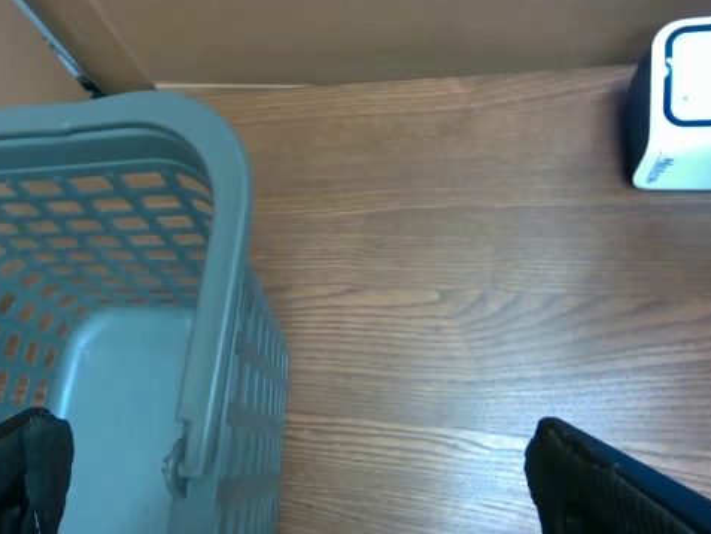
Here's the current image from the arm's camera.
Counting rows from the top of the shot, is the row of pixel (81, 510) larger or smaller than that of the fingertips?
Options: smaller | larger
larger
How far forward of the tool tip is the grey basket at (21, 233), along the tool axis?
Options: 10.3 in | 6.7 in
10.3 in
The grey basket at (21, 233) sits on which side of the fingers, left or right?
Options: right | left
left
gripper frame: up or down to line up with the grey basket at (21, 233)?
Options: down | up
down
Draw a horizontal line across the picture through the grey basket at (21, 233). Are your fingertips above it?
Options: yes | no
no
